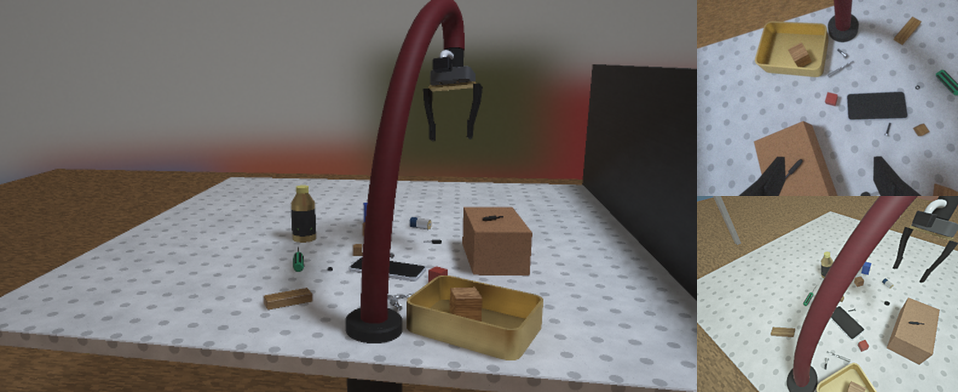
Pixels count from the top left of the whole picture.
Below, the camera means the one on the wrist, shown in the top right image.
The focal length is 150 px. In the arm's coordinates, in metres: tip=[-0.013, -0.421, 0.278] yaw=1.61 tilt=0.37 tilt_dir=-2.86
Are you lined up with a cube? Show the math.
Cube: pixel (920, 130)
Spot straight below the gripper: (839, 148)
Error right in the picture ≈ 0.185 m
Error up in the picture ≈ 0.041 m
Picture right, in the arm's axes = (cos(yaw), sin(yaw)) = (cos(1.61), sin(1.61)) = (-0.039, 0.999)
Picture up, in the arm's axes = (-sin(yaw), cos(yaw)) = (-0.999, -0.039)
Move = error right · picture right + error up · picture up = 0.185 · (-0.039, 0.999) + 0.041 · (-0.999, -0.039) = (-0.048, 0.183) m
New position = tip + move = (-0.013, -0.421) + (-0.048, 0.183) = (-0.061, -0.238) m
Length of the move = √((-0.048)² + 0.183²) = 0.189 m
Lined up (within 0.02 m)? 0.189 ≥ 0.02, so no
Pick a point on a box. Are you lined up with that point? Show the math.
Box: pixel (793, 150)
Spot straight below the gripper: (839, 148)
Error right in the picture ≈ -0.084 m
Error up in the picture ≈ 0.001 m
Picture right, in the arm's axes = (cos(yaw), sin(yaw)) = (cos(1.61), sin(1.61)) = (-0.039, 0.999)
Picture up, in the arm's axes = (-sin(yaw), cos(yaw)) = (-0.999, -0.039)
Move = error right · picture right + error up · picture up = -0.084 · (-0.039, 0.999) + 0.001 · (-0.999, -0.039) = (0.002, -0.084) m
New position = tip + move = (-0.013, -0.421) + (0.002, -0.084) = (-0.011, -0.505) m
Length of the move = √(0.002² + (-0.084)²) = 0.084 m
Lined up (within 0.02 m)? 0.084 ≥ 0.02, so no
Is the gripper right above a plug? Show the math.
Plug: pixel (794, 167)
Spot straight below the gripper: (839, 148)
Error right in the picture ≈ -0.078 m
Error up in the picture ≈ -0.028 m
Picture right, in the arm's axes = (cos(yaw), sin(yaw)) = (cos(1.61), sin(1.61)) = (-0.039, 0.999)
Picture up, in the arm's axes = (-sin(yaw), cos(yaw)) = (-0.999, -0.039)
Move = error right · picture right + error up · picture up = -0.078 · (-0.039, 0.999) + (-0.028) · (-0.999, -0.039) = (0.031, -0.077) m
New position = tip + move = (-0.013, -0.421) + (0.031, -0.077) = (0.018, -0.498) m
Length of the move = √(0.031² + (-0.077)²) = 0.083 m
Lined up (within 0.02 m)? 0.083 ≥ 0.02, so no
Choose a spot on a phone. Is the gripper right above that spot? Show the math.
Phone: pixel (877, 106)
Spot straight below the gripper: (839, 148)
Error right in the picture ≈ 0.097 m
Error up in the picture ≈ 0.099 m
Picture right, in the arm's axes = (cos(yaw), sin(yaw)) = (cos(1.61), sin(1.61)) = (-0.039, 0.999)
Picture up, in the arm's axes = (-sin(yaw), cos(yaw)) = (-0.999, -0.039)
Move = error right · picture right + error up · picture up = 0.097 · (-0.039, 0.999) + 0.099 · (-0.999, -0.039) = (-0.103, 0.093) m
New position = tip + move = (-0.013, -0.421) + (-0.103, 0.093) = (-0.116, -0.328) m
Length of the move = √((-0.103)² + 0.093²) = 0.139 m
Lined up (within 0.02 m)? 0.139 ≥ 0.02, so no
